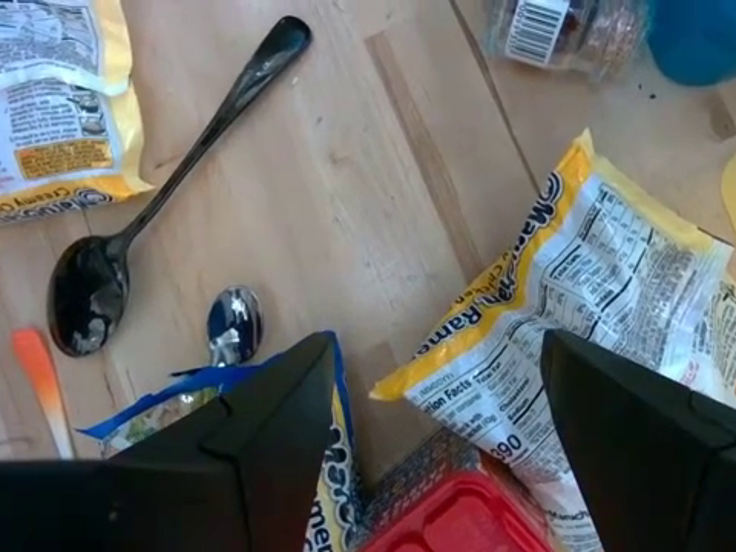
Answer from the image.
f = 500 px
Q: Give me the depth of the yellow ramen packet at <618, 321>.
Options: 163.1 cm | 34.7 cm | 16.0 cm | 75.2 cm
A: 16.0 cm
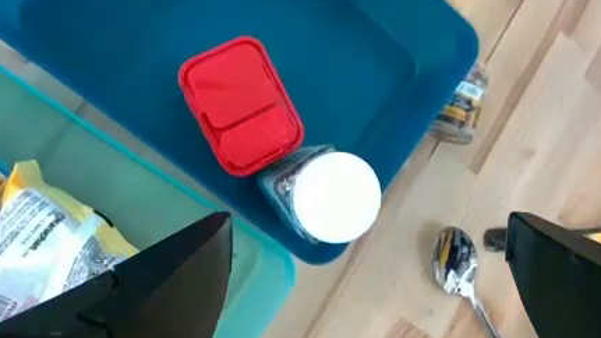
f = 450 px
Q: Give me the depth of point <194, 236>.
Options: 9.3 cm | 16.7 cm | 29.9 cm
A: 9.3 cm
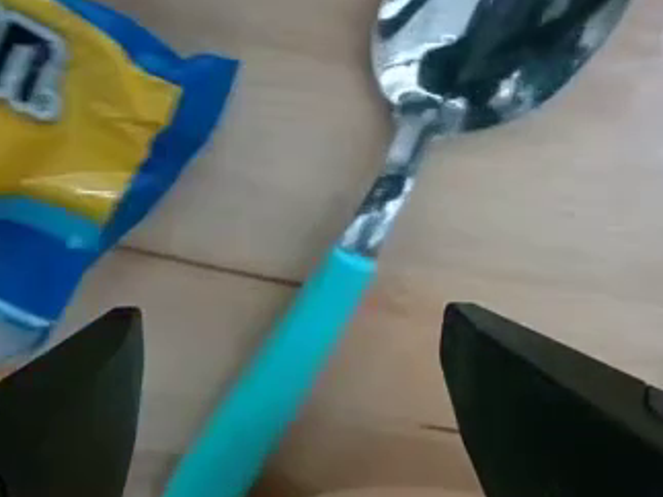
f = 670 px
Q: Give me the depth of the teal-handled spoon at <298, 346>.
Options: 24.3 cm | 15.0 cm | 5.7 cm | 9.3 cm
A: 15.0 cm
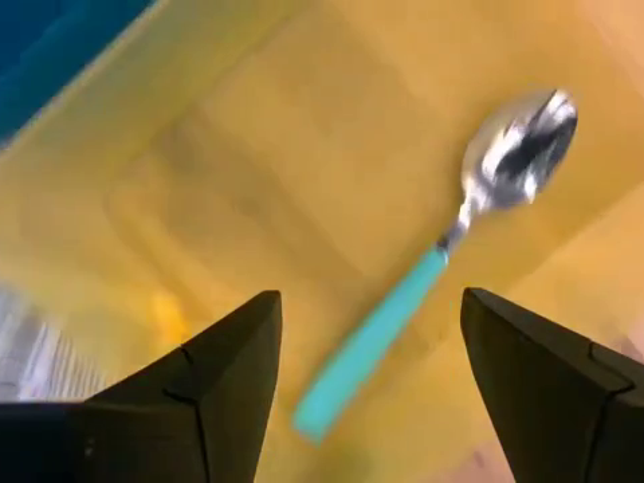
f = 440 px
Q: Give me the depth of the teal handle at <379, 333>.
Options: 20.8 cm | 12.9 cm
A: 20.8 cm
